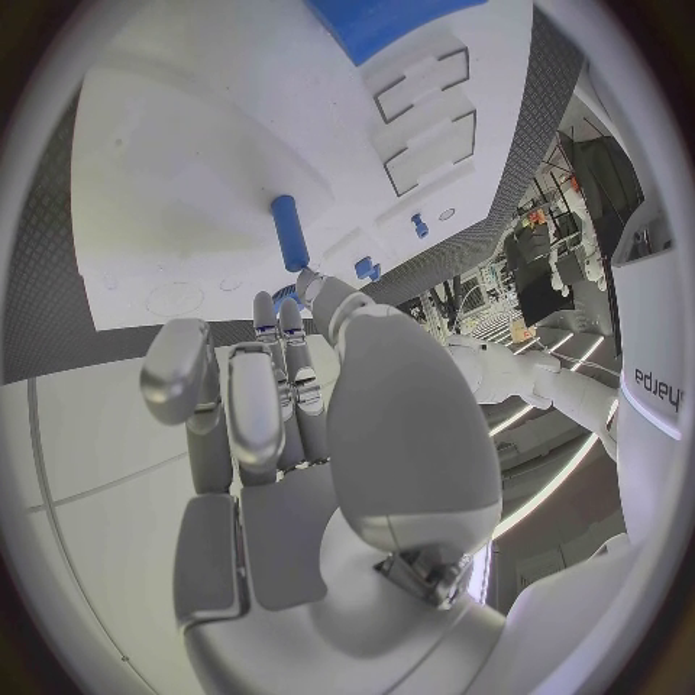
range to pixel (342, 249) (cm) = 21.5
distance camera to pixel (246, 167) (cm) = 8.5
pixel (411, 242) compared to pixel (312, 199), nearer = pixel (312, 199)
